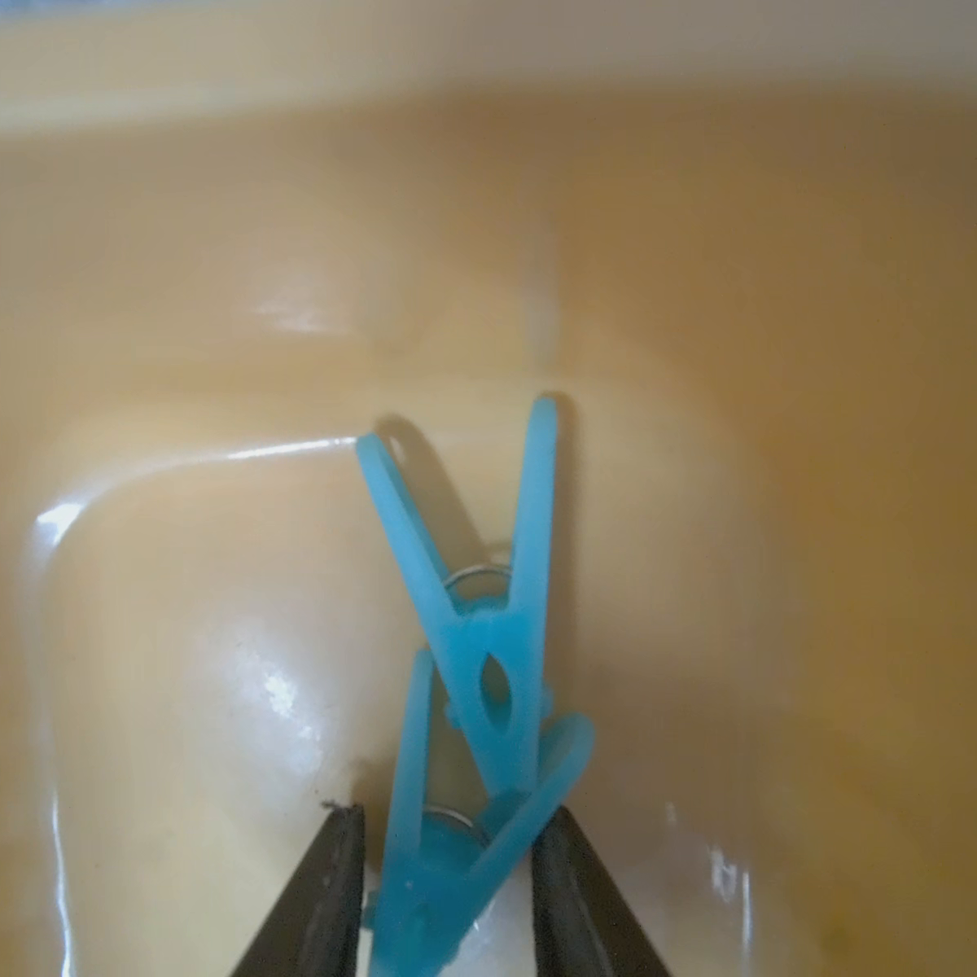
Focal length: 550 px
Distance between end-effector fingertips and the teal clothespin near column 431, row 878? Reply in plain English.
Measured at the fingertips, my distance to the teal clothespin near column 431, row 878 is 0.5 inches.
